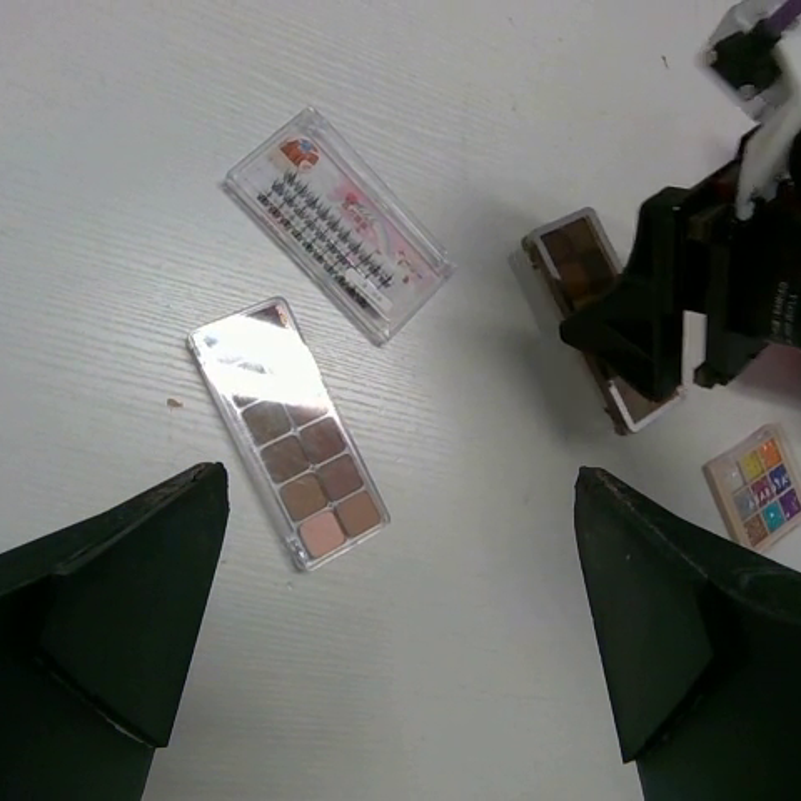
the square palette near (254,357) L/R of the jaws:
Left
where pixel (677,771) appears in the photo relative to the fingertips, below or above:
Below
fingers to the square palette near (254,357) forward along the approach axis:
143 millimetres
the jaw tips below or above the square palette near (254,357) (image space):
Below
